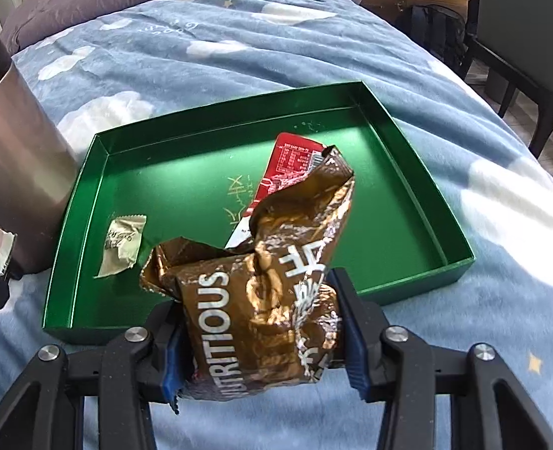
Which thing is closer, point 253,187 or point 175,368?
point 175,368

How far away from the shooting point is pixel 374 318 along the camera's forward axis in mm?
87

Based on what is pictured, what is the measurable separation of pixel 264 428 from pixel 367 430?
0.06 metres

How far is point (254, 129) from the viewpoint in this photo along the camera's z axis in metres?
0.30

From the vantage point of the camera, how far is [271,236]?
85mm

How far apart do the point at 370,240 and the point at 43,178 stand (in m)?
0.27

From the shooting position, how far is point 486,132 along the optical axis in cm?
27.1

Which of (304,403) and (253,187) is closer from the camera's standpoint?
(304,403)

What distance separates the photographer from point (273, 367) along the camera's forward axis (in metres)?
0.07

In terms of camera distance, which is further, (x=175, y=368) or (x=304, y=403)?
(x=304, y=403)

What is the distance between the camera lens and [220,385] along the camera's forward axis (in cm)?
7.7

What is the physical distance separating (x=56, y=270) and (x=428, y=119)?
0.38m

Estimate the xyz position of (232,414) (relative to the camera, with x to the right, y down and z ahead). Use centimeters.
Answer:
(-2.4, 11.2, 15.5)

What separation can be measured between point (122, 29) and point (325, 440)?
867 mm

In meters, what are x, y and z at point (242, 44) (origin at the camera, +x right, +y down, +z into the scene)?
(-0.055, -0.301, 0.451)

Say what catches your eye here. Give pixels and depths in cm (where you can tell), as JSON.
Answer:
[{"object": "chair", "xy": [535, 25]}, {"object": "small beige wrapper", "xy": [123, 244], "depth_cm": 21.1}, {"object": "crumpled brown foil bag", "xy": [270, 286], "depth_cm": 7.5}]

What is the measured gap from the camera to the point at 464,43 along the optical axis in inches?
41.48

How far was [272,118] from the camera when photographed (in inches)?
12.25
